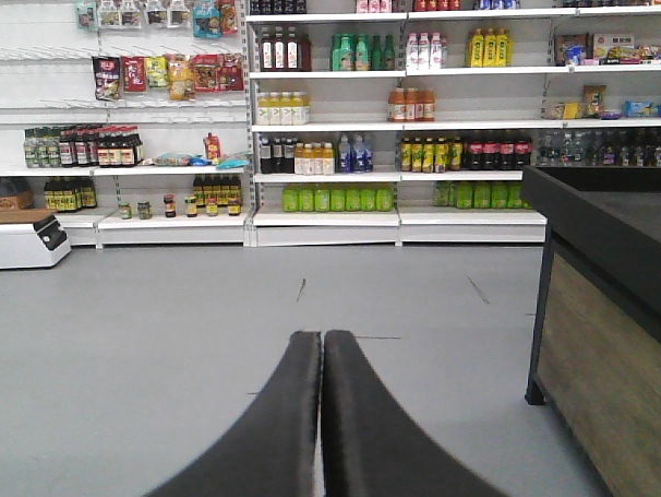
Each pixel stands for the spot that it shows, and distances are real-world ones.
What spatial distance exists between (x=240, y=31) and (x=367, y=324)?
79.50 inches

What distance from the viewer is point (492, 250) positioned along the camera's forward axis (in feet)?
10.317

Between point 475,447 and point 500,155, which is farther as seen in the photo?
point 500,155

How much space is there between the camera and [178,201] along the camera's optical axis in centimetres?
352.9

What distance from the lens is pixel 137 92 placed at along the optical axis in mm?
3338

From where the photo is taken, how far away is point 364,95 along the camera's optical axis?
3.342 meters

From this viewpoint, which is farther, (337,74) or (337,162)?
(337,162)

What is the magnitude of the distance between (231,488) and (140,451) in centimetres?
164.5

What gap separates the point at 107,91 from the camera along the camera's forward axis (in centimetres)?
328.8

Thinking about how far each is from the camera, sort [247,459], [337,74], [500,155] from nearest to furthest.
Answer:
[247,459], [337,74], [500,155]

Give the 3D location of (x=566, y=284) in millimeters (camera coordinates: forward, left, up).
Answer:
(1465, -632, -97)

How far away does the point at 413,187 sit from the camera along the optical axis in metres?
3.496

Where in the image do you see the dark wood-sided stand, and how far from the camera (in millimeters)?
(602, 352), 1264 millimeters

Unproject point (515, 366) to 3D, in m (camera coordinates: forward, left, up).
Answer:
(1.948, -0.657, -0.420)

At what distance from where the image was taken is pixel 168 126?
11.253ft

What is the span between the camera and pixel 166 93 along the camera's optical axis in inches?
131.75

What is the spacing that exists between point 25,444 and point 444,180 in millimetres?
2633

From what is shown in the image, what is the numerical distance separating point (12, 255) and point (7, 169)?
2.341 feet
